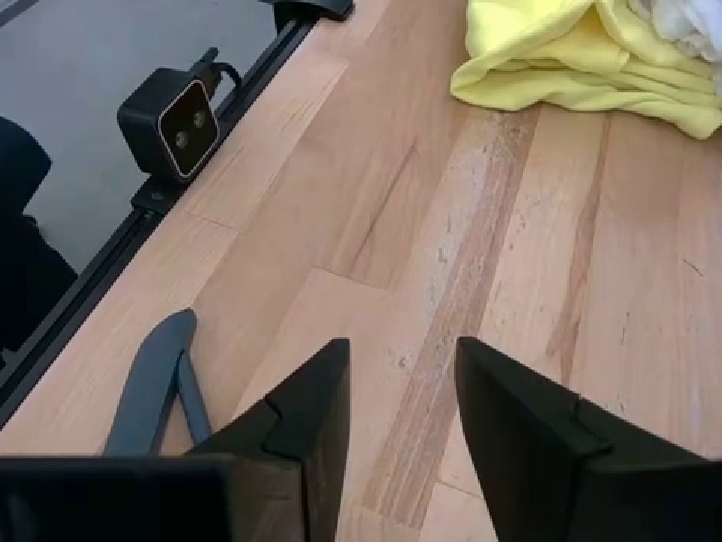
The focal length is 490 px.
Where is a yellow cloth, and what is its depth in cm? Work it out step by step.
Position in the image: (570, 53)
Edges: (466, 41), (710, 76)
Size in the image = √((710 - 466)² + (76 - 41)²) = 246 px
Physical size ≈ 16.4 cm
Distance from the camera = focal length · physical size / size in the image = 490 · 16.4 / 246 = 32.7 cm
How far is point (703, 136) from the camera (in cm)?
31.9
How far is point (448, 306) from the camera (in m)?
0.254
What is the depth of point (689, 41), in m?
0.308
